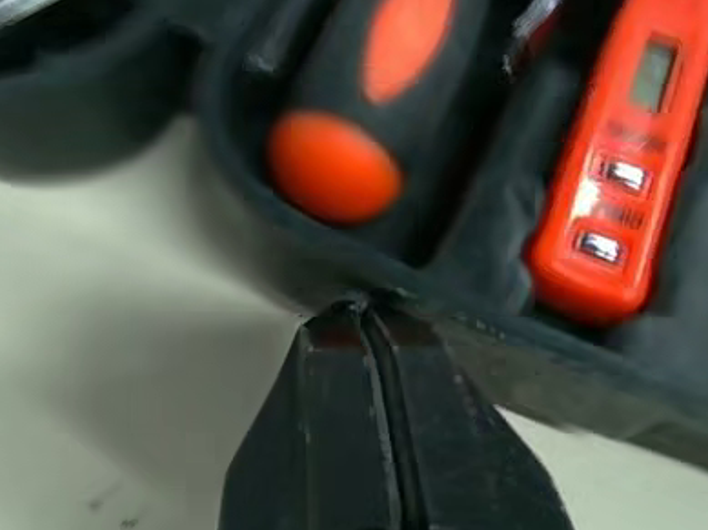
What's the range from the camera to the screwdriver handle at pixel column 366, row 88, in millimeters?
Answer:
107 mm
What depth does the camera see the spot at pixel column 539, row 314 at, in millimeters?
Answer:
108 mm
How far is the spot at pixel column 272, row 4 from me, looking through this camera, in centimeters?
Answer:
11.3 cm
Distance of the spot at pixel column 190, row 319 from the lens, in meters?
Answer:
0.111 m
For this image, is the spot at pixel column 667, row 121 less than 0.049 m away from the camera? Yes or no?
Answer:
No
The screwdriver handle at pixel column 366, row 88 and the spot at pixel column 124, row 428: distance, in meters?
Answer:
0.061 m
